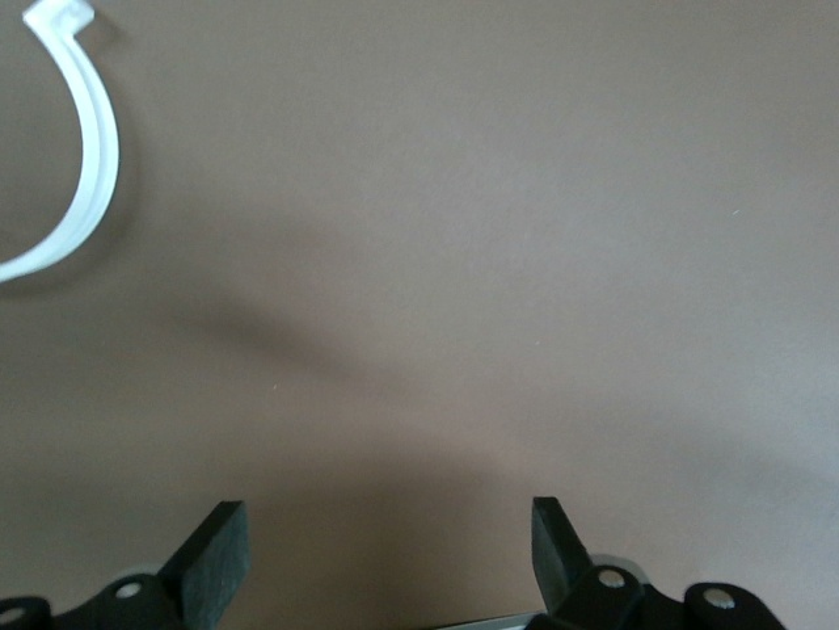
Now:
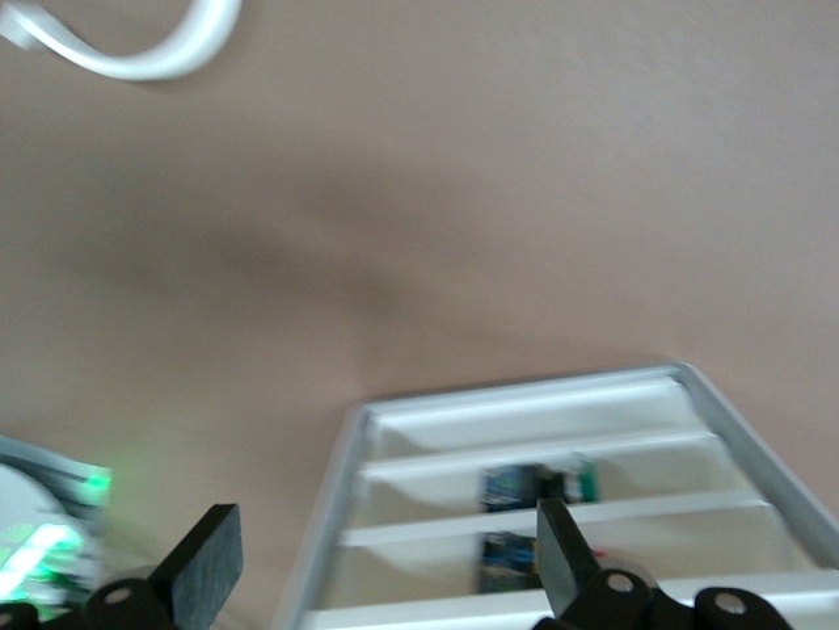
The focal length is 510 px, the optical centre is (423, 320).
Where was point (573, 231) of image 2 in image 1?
[457, 484]
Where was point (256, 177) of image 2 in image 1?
[92, 403]
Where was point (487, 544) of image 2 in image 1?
out of view
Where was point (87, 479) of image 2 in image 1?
out of view
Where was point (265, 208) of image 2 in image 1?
[98, 438]
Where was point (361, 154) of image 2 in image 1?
[233, 391]
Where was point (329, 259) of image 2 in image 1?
[175, 500]
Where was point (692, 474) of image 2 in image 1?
out of view
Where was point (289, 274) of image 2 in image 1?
[117, 515]
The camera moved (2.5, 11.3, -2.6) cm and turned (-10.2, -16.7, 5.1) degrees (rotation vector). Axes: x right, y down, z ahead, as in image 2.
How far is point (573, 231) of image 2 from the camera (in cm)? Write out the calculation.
Same point in image 1: (457, 484)
Lens distortion: small
Without the rotation = (457, 484) rotated by (10.2, 16.7, -5.1) degrees = (621, 385)
Disparity in y = 385 - 231 = 154 px
Pixels from centre = 385 - 320 = 65 px
Depth = (focal length · move down - pixels from centre · move ahead) / disparity = (510 · 11.3 - 65 · (-2.6)) / 154 = (5763 - (-169)) / 154 = 5932 / 154 = 38.5 cm
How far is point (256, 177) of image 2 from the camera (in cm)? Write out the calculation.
Same point in image 1: (92, 403)
Lens distortion: small
Without the rotation = (92, 403) rotated by (10.2, 16.7, -5.1) degrees = (281, 325)
Disparity in y = 325 - 177 = 148 px
Pixels from centre = 325 - 320 = 5 px
Depth = (focal length · move down - pixels from centre · move ahead) / disparity = (510 · 11.3 - 5 · (-2.6)) / 148 = (5763 - (-13)) / 148 = 5776 / 148 = 39.0 cm
